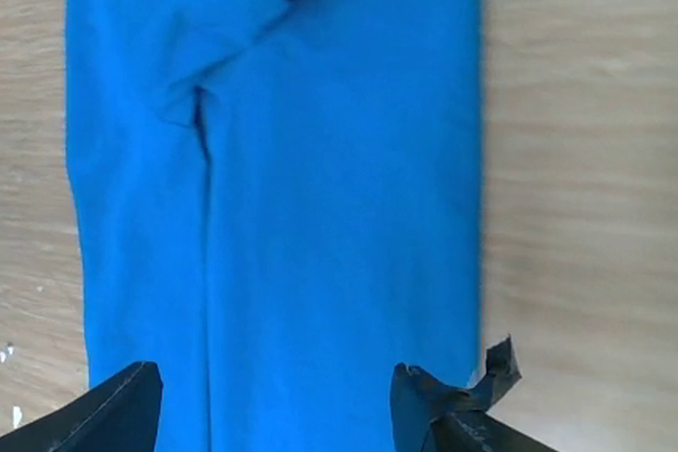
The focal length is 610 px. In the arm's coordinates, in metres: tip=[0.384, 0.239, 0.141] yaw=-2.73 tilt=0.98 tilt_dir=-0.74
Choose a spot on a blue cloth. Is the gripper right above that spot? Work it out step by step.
Blue cloth: at (273, 91)
Where the gripper would land: (427, 350)
Error right in the image ≈ -0.068 m
Error up in the image ≈ 0.114 m
Image right, in the arm's axes = (cos(yaw), sin(yaw)) = (cos(-2.73), sin(-2.73)) = (-0.916, -0.400)
Image up, in the arm's axes = (-sin(yaw), cos(yaw)) = (0.400, -0.916)
Move = error right * image right + error up * image up = -0.068 * (-0.916, -0.400) + 0.114 * (0.400, -0.916) = (0.108, -0.077) m
Target = tip + move = (0.384, 0.239) + (0.108, -0.077) = (0.492, 0.162) m
Distance to move = sqrt(0.108^2 + (-0.077)^2) = 0.133 m
Lined up (within 0.02 m)? 0.133 >= 0.02, so no
